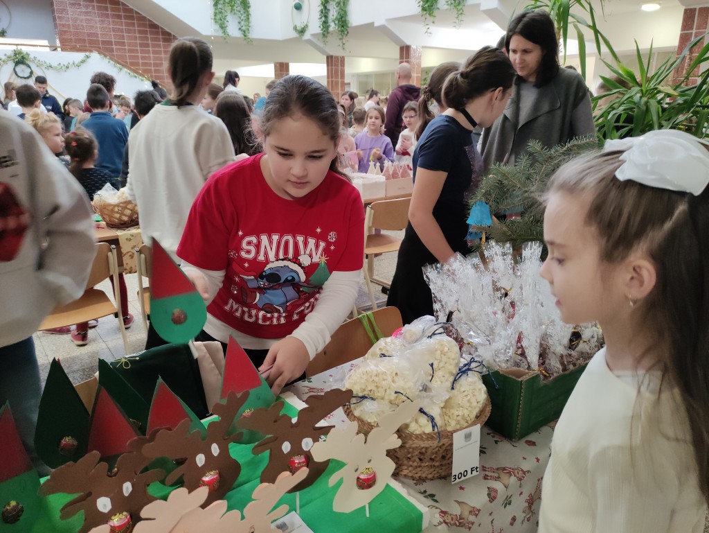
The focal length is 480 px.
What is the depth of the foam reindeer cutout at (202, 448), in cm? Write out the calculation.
Edge pixels: (142, 453), (248, 397)
True span: about 18.3 cm
Span in the image = sqrt((248 - 142)^2 + (453 - 397)^2) = 120 px
Depth = focal length * true span / span in the image = 480 * 18.3 / 120 = 73.2 cm
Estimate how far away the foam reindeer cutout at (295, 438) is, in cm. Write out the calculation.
Edge pixels: (350, 391), (261, 482)
True span: about 21.2 cm
Span in the image = sqrt((350 - 261)^2 + (482 - 391)^2) = 127 px
Depth = focal length * true span / span in the image = 480 * 21.2 / 127 = 80.1 cm
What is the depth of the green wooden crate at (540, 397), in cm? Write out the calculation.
Edge pixels: (482, 376), (580, 376)
True span: about 20.4 cm
Span in the image = 580 - 482 = 98 px
Depth = focal length * true span / span in the image = 480 * 20.4 / 98 = 99.9 cm
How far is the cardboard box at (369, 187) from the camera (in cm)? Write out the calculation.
Edge pixels: (352, 182), (386, 182)
True span: about 27.1 cm
Span in the image = 386 - 352 = 34 px
Depth = focal length * true span / span in the image = 480 * 27.1 / 34 = 382.6 cm
